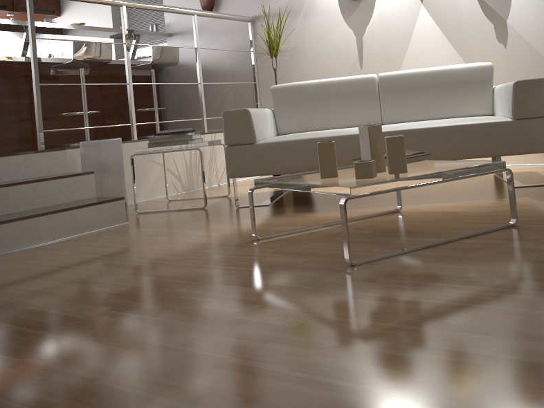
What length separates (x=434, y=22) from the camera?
4.50 meters

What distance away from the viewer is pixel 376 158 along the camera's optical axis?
7.57ft

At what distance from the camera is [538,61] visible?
411 cm

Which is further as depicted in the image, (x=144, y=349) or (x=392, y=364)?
(x=144, y=349)

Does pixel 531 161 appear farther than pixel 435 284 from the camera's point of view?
Yes

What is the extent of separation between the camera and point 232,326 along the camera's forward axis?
155cm

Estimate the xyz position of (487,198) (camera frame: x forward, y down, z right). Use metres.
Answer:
(3.06, -0.03, 1.08)

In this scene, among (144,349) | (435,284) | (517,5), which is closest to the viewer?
(144,349)

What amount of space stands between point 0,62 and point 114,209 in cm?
238

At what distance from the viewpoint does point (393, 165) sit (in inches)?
87.3

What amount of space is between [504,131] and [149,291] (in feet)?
6.85

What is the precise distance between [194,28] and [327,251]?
10.7 feet

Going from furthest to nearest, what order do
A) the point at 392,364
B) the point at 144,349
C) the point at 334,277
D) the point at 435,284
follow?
1. the point at 334,277
2. the point at 435,284
3. the point at 144,349
4. the point at 392,364

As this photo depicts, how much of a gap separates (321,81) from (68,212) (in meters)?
1.80

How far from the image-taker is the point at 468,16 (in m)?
4.34

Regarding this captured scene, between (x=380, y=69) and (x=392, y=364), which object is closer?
(x=392, y=364)

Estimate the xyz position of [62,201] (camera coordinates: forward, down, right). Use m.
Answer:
(3.41, -0.02, -1.15)

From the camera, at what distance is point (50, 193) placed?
132 inches

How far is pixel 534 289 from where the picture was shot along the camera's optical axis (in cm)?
157

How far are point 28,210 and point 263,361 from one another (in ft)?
7.56

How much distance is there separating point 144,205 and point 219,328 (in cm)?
285

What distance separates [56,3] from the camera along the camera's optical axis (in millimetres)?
7171

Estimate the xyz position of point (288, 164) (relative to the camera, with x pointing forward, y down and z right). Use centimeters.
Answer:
(340, -22, 9)
